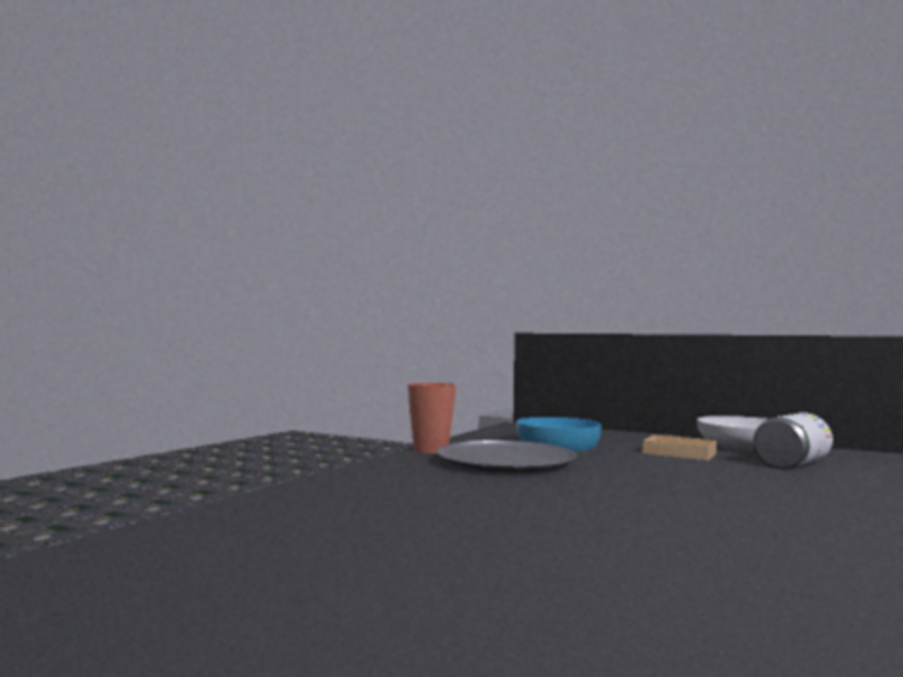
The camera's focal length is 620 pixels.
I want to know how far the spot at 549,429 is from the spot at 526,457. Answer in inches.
3.5 inches
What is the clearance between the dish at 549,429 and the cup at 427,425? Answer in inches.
5.0 inches
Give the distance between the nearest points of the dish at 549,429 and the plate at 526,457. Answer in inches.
1.2 inches
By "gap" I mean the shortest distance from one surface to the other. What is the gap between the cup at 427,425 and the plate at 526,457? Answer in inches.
0.7 inches
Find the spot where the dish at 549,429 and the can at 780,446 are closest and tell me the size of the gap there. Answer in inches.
9.2 inches
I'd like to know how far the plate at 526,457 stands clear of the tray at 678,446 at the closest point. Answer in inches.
6.1 inches
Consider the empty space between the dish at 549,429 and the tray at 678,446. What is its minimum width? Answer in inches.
2.9 inches
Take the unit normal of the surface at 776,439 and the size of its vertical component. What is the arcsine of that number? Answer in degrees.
0°
